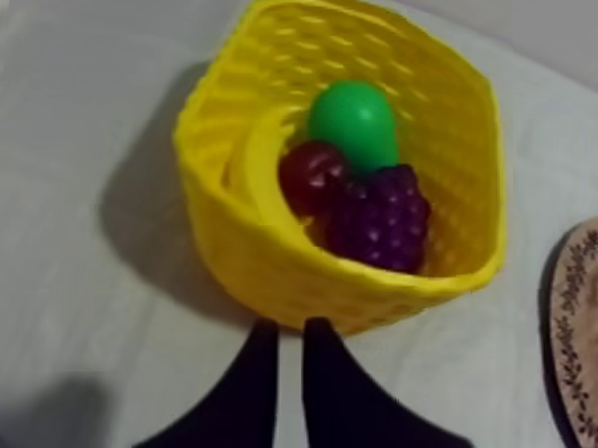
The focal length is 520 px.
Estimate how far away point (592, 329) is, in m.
0.329
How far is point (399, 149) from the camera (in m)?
0.400
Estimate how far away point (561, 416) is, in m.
0.290
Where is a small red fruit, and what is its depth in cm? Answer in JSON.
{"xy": [313, 175], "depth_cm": 34.5}
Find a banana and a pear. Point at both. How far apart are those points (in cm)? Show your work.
Banana: at (257, 168), depth ≈ 35.3 cm
Pear: at (356, 122), depth ≈ 36.3 cm
Offset in the image plane ≈ 7.8 cm
Depth offset = 36.3 − 35.3 = 1.0 cm
Total distance = √(offset in the image plane² + depth offset²) = √(7.8² + 1.0²) = 7.9 cm
